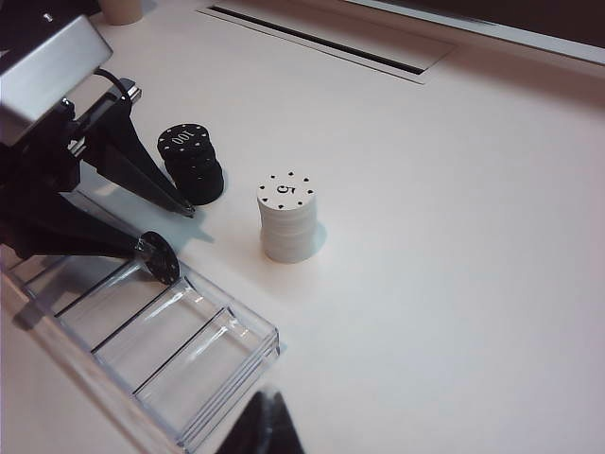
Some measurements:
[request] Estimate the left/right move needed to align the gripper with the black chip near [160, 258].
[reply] 9 centimeters to the left
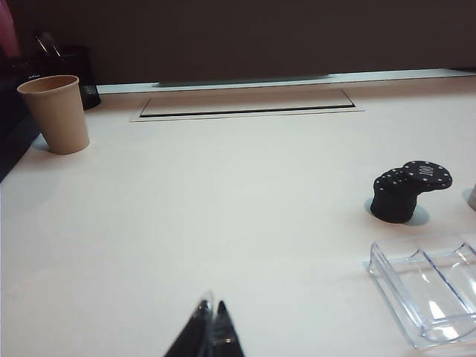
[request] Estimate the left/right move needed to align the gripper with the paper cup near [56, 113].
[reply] 24 centimeters to the left
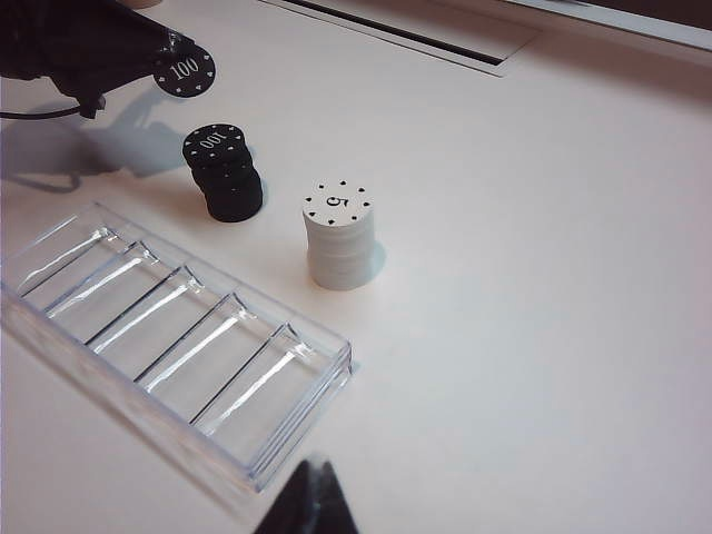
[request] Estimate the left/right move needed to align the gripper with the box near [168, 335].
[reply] 11 centimeters to the left
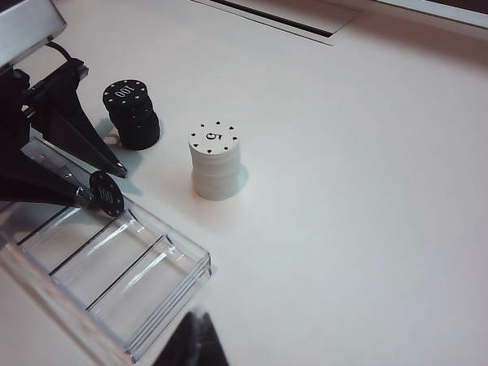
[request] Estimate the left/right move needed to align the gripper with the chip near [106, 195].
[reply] 9 centimeters to the left
